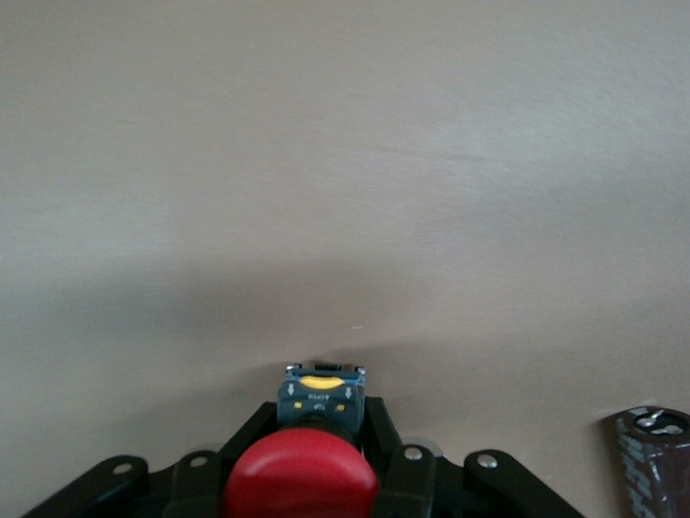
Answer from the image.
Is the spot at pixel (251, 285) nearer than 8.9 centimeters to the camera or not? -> no
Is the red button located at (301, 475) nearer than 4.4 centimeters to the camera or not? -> no
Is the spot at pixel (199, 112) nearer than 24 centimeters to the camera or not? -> yes
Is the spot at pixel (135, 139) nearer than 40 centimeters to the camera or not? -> yes
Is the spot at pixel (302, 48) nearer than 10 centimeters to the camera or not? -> no
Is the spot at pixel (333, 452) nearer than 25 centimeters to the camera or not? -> yes
